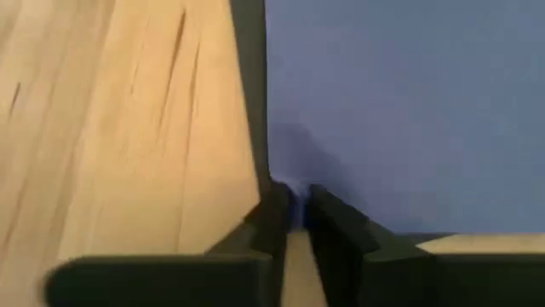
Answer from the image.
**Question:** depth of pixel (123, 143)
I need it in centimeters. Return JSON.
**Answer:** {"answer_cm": 11.2}

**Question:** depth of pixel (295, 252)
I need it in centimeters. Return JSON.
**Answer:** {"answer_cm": 10.1}

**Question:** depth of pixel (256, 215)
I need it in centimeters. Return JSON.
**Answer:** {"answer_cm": 7.7}

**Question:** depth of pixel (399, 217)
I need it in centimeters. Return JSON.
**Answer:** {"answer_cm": 10.8}

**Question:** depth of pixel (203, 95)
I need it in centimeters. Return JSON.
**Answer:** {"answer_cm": 11.9}

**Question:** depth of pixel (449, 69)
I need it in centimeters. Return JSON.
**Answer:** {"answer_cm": 12.6}

